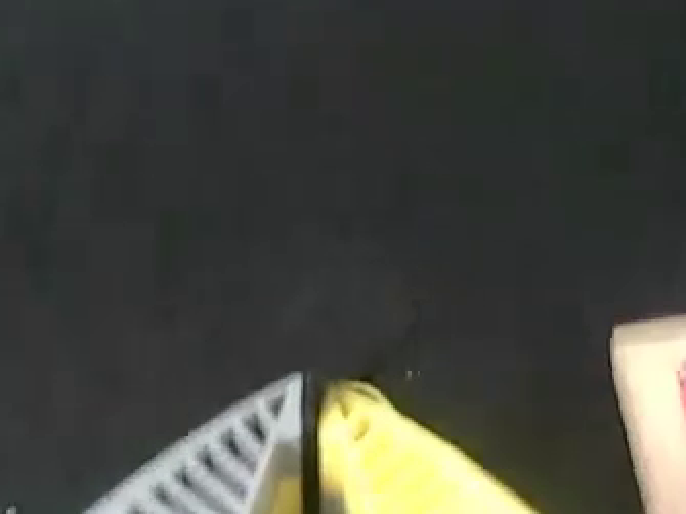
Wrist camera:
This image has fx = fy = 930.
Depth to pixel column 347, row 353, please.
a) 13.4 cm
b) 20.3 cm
b
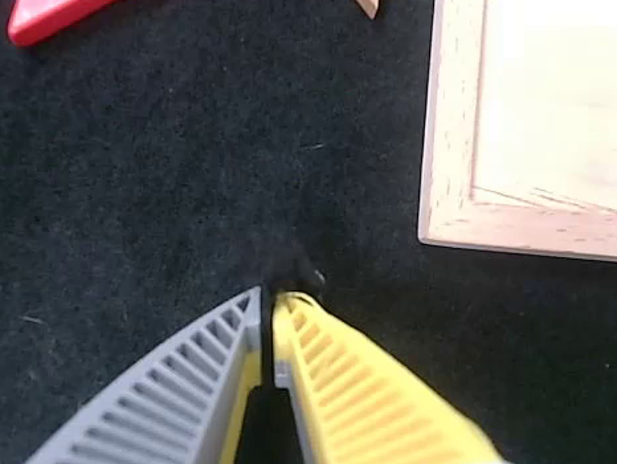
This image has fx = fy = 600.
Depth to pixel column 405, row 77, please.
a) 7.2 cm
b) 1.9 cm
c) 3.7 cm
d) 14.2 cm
d
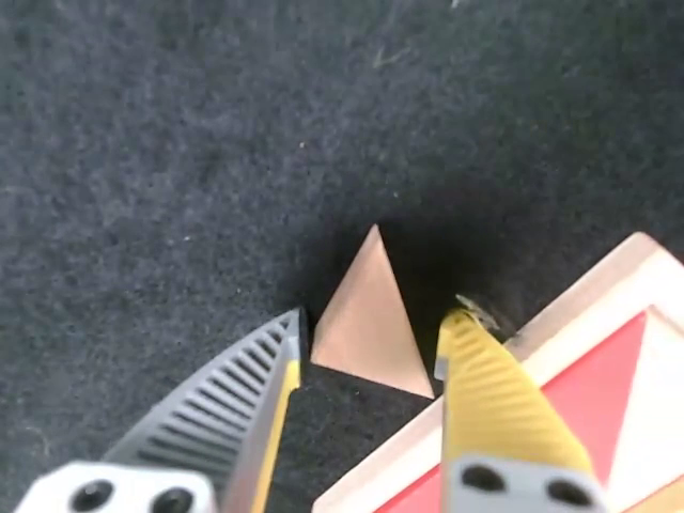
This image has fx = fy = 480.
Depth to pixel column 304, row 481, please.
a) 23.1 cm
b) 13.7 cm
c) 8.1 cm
b
